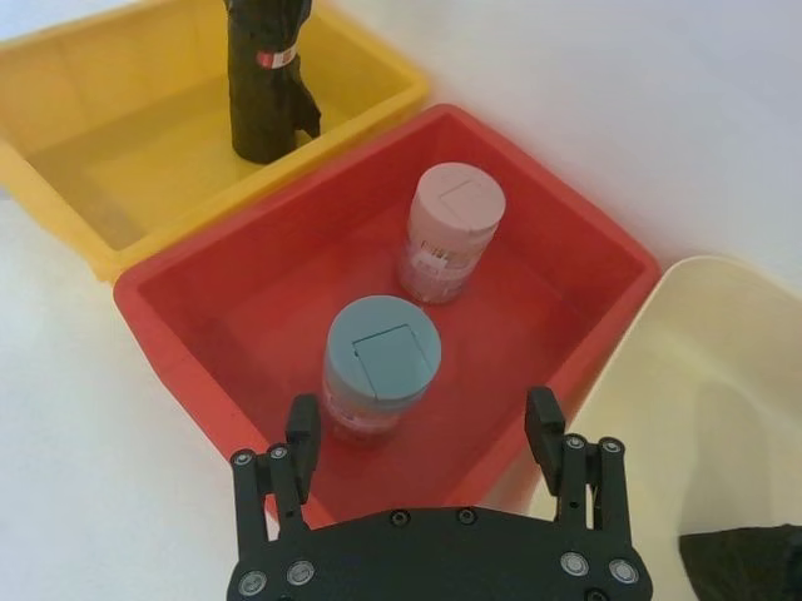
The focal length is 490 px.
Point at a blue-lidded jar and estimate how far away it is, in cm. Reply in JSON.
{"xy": [382, 363], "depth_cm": 20.4}
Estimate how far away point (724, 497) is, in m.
0.29
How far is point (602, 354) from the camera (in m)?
0.24
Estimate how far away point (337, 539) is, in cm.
10.8
